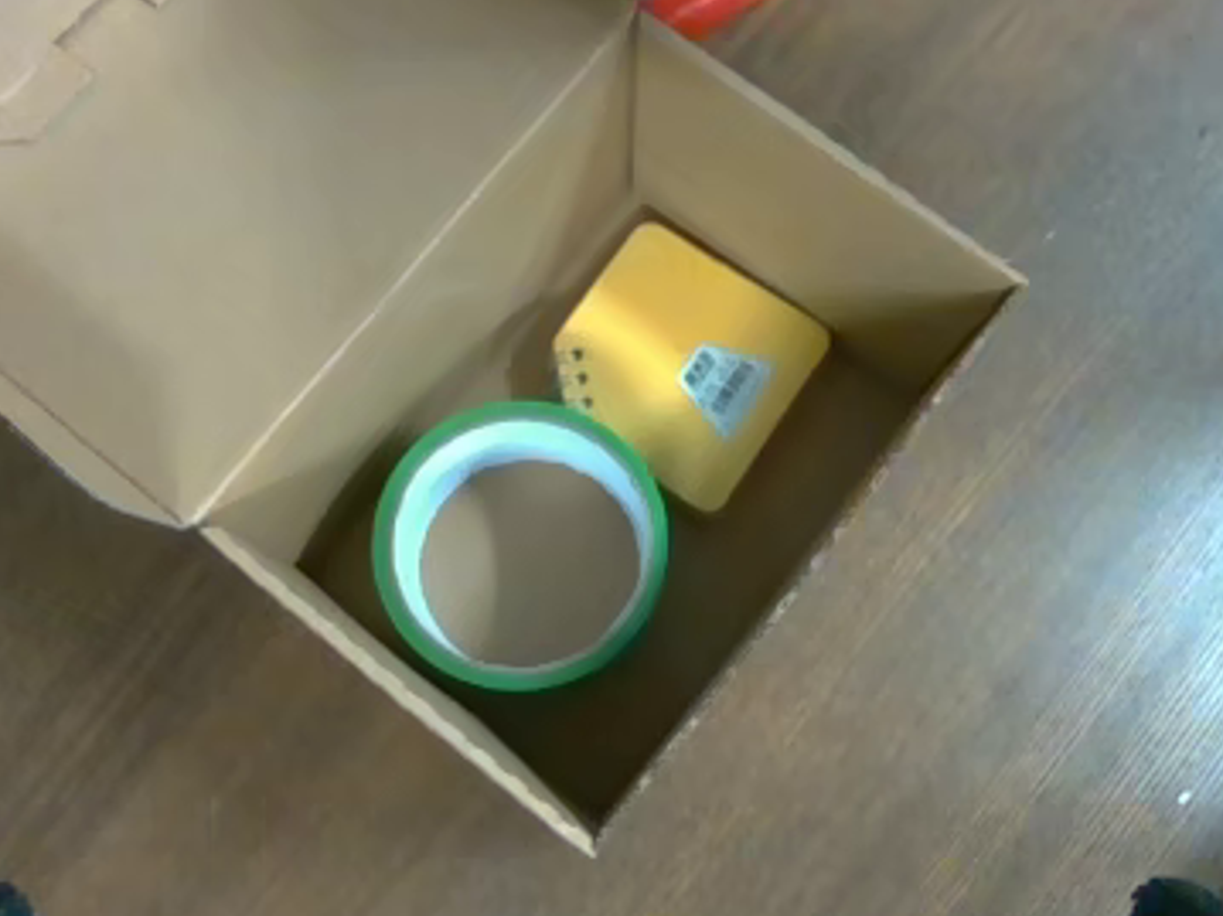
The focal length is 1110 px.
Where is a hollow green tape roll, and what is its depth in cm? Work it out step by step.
Location: (512, 430)
Opposite edges: (376, 546), (666, 546)
Size in pixels = 666 − 376 = 290 px
Actual size ≈ 8.9 cm
Distance = focal length × actual size / size in pixels = 1110 × 8.9 / 290 = 34.1 cm
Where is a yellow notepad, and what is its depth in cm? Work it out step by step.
Location: (686, 352)
Opposite edges: (585, 300), (772, 425)
Size in pixels = √((772 − 585)² + (425 − 300)²) = 225 px
Actual size ≈ 7.8 cm
Distance = focal length × actual size / size in pixels = 1110 × 7.8 / 225 = 38.5 cm
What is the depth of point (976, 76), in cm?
41.6
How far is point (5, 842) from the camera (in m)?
0.371
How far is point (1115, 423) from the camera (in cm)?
39.2
